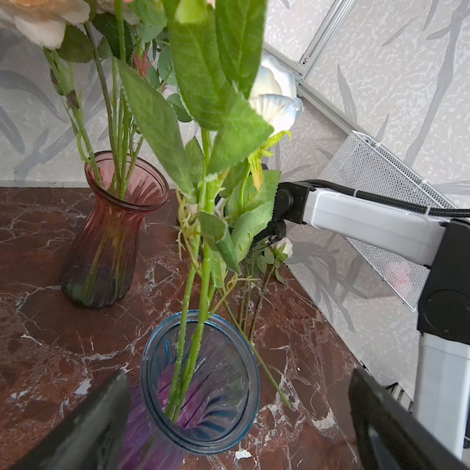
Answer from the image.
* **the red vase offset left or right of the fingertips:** Left 20 cm
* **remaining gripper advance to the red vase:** 25 cm
